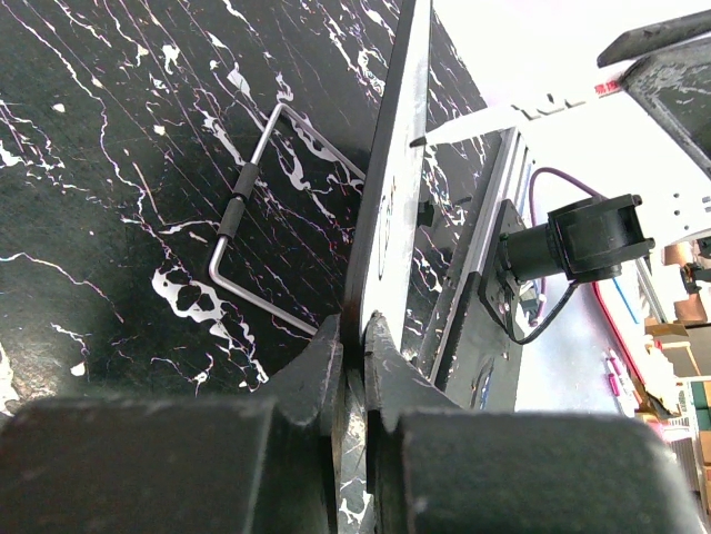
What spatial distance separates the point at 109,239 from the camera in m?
0.211

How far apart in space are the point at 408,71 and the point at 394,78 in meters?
0.016

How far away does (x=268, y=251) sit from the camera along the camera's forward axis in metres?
0.283

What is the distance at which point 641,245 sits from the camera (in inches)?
16.94

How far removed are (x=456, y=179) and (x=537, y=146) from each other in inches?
13.58

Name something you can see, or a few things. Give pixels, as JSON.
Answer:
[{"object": "bent wire handle", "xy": [230, 217]}]

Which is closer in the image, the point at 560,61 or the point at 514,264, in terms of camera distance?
the point at 514,264

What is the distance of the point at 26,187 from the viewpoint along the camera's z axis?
0.624 feet

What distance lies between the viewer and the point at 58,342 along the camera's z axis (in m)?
0.185

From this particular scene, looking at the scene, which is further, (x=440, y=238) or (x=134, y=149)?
(x=440, y=238)

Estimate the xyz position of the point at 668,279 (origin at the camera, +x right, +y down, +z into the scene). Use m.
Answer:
(0.991, 0.028, 1.364)

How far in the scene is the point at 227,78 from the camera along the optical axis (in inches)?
11.55

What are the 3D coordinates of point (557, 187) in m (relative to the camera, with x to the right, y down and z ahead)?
(0.386, -0.161, 0.831)

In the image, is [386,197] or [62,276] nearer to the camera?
[386,197]

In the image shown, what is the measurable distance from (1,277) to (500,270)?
18.15 inches

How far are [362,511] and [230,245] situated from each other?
7.62 inches

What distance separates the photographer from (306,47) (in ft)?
1.204

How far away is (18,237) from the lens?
0.183m
